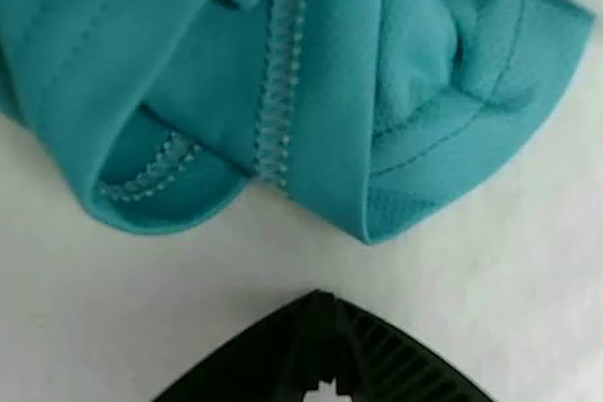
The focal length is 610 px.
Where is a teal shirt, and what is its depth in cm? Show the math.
Location: (368, 69)
Edge pixels: (10, 115), (583, 44)
Span in the image = √((583 − 10)² + (115 − 44)²) = 577 px
True span ≈ 9.3 cm
Distance from the camera = focal length × true span / span in the image = 610 × 9.3 / 577 = 9.8 cm
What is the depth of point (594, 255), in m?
0.111
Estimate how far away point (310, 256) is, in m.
0.114
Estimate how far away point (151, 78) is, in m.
0.083
